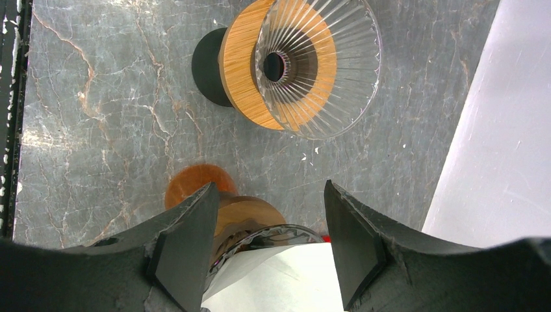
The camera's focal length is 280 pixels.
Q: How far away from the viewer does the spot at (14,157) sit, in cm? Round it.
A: It's roughly 27 cm from the lens.
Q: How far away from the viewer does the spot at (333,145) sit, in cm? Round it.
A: It's roughly 45 cm from the lens.
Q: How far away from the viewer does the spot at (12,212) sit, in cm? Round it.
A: It's roughly 28 cm from the lens.
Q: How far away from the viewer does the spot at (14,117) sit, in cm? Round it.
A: It's roughly 26 cm from the lens.
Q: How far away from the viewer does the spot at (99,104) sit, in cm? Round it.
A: It's roughly 29 cm from the lens.
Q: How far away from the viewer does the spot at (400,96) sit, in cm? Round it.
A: It's roughly 49 cm from the lens.
